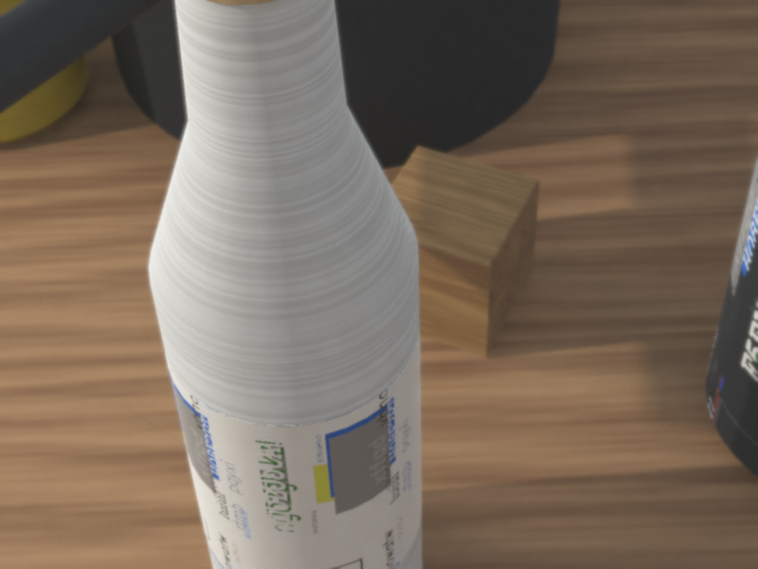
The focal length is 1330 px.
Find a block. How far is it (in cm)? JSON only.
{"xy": [468, 245], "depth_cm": 42.7}
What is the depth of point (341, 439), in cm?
29.8
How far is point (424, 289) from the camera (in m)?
0.442
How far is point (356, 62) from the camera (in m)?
0.481
